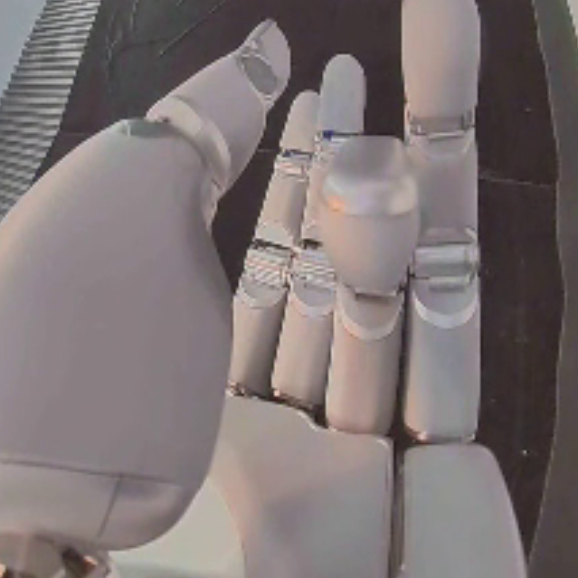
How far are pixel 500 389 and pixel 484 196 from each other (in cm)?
31.2

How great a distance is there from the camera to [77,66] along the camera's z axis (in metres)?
1.024

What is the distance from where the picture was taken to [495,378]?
2.295 feet

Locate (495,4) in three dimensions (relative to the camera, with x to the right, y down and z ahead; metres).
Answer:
(0.566, -0.534, 0.773)

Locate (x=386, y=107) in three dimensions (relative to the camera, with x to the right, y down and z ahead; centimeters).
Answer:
(22.9, -31.1, 77.9)

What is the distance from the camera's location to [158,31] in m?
0.943

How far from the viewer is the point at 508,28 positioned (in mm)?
762

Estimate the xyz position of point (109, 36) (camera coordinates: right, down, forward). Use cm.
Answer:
(-57.6, -65.9, 98.5)

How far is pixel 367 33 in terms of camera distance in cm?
81.7

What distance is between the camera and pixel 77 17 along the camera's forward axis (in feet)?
3.544

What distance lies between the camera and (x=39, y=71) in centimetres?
106.8

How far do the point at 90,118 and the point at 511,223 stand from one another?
1.128 meters

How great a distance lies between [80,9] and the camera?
3.564 feet

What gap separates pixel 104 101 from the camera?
3.073 ft

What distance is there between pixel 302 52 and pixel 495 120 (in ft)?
1.571
